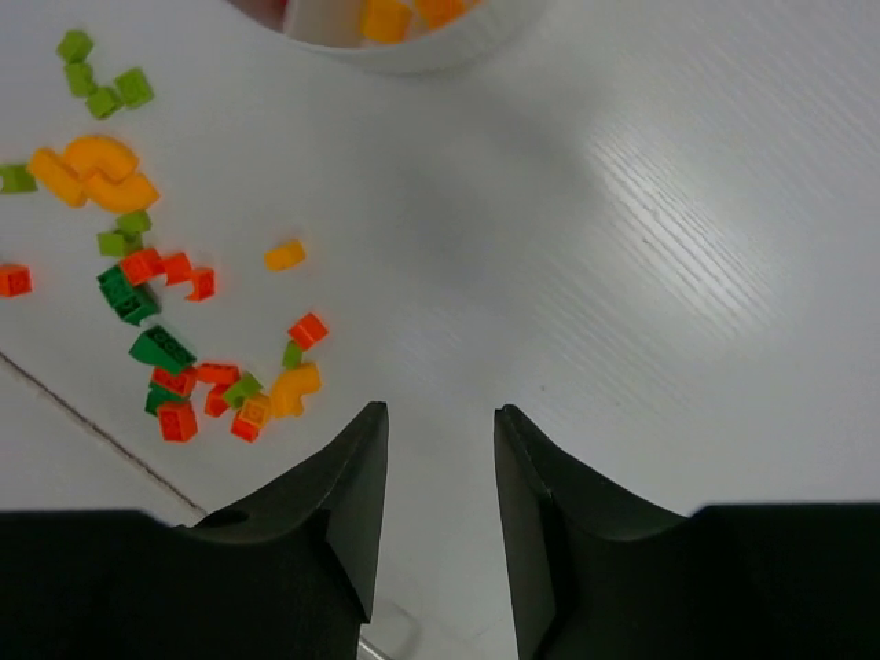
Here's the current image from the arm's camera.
How much lateral travel brings the tool tip in line with the curved yellow brick at (129, 195)? In inches, please.
6.9 left

From the wrist camera, does the green brick at (77, 44) show up left or right of the gripper?
left

